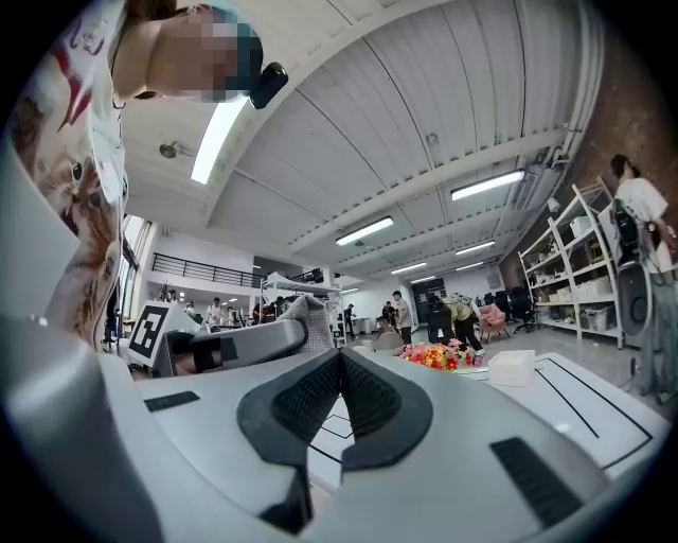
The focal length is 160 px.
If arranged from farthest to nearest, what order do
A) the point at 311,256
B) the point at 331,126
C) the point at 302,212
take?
the point at 311,256 > the point at 302,212 > the point at 331,126

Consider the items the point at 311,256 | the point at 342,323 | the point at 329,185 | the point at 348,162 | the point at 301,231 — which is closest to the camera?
the point at 348,162

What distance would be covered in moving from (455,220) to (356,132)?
315.5 centimetres

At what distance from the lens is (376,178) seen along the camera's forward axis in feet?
7.101

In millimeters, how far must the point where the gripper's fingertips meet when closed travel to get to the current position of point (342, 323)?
4267

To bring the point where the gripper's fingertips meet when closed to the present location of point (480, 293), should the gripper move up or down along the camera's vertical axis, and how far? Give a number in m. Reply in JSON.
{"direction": "down", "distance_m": 0.753}

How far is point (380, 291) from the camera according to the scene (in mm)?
5037

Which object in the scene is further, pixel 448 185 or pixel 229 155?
pixel 448 185

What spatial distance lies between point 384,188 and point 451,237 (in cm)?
309.6

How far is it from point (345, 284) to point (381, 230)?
2205 mm

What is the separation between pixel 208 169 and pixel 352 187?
6.311ft

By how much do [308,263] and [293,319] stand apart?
4437 mm

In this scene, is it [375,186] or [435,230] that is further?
[435,230]

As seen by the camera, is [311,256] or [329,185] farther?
[311,256]

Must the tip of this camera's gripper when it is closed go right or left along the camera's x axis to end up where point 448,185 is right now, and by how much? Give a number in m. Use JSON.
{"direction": "right", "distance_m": 1.838}

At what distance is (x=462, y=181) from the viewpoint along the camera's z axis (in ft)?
7.068

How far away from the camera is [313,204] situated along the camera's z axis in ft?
8.578

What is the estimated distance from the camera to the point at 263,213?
2.678 m

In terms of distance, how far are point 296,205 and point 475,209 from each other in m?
3.805

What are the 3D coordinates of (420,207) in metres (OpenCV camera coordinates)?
(1.542, -1.246, 2.854)

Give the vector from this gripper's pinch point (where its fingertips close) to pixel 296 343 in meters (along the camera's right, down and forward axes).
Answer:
(-0.039, 0.020, 0.043)

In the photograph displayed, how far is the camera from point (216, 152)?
1090 millimetres

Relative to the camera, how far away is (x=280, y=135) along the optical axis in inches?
55.09

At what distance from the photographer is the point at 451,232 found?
3525 millimetres

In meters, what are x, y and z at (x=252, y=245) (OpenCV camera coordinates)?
(-2.024, -0.567, 3.337)

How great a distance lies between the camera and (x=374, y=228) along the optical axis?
2776 millimetres

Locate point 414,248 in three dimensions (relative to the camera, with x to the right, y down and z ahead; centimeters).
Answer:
(231.6, -69.2, 480.1)
